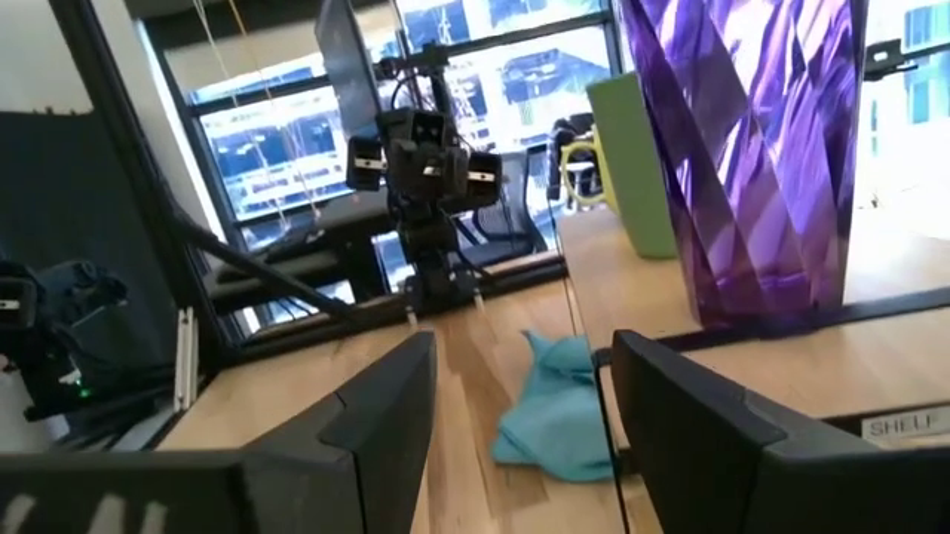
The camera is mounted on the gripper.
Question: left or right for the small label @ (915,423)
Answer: right

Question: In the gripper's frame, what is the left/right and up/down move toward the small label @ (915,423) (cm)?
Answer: 12.3 cm to the right; 4.2 cm down

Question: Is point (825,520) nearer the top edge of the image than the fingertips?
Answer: no

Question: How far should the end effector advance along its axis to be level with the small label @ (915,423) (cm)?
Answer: 2.6 cm

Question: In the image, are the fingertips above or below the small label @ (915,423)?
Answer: above

